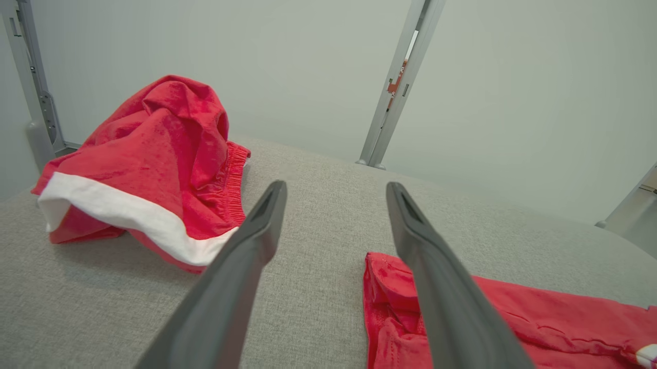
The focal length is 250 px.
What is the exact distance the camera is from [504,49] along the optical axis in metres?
0.65

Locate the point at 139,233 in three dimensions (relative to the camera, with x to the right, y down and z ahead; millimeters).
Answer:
(-131, 39, 171)

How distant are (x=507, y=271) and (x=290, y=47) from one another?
0.66 meters

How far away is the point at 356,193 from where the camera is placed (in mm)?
366

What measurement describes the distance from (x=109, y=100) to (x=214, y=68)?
1.144ft

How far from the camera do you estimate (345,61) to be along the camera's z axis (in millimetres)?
673

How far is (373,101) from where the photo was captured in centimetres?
72.4

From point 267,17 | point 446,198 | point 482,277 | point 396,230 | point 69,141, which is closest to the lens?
point 396,230

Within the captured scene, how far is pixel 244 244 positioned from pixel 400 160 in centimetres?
79.0

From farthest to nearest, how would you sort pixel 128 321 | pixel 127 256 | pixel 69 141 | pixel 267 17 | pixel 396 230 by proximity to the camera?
pixel 69 141 → pixel 267 17 → pixel 127 256 → pixel 128 321 → pixel 396 230

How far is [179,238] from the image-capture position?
173 millimetres

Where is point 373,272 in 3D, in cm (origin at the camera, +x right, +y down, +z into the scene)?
(3.9, 8.1, 21.1)

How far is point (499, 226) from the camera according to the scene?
0.39 metres

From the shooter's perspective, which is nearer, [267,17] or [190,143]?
[190,143]

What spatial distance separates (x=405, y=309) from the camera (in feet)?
0.67

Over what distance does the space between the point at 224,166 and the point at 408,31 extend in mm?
607

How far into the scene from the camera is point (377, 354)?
0.572 feet

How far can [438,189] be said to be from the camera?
1.514ft

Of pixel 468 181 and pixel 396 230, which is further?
pixel 468 181

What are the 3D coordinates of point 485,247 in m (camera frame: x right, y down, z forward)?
(0.207, 0.093, 0.326)

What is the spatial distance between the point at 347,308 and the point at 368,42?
64.6cm

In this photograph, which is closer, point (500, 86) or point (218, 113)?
point (218, 113)

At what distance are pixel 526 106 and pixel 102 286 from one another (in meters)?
0.97
